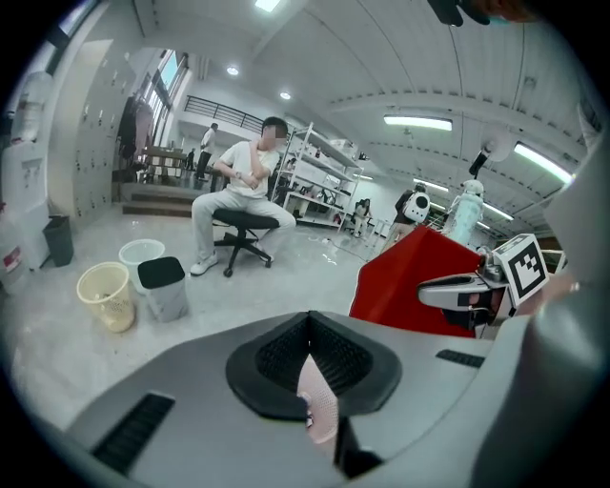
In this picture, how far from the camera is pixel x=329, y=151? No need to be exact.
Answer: approx. 2.94 m
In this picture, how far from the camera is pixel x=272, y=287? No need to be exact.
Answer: approx. 1.08 m
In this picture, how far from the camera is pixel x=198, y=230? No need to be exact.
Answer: approx. 0.88 m
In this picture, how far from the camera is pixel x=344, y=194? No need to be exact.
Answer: approx. 3.50 m
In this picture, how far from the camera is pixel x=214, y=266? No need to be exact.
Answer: approx. 1.05 m
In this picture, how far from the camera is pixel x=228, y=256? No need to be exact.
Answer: approx. 1.24 m
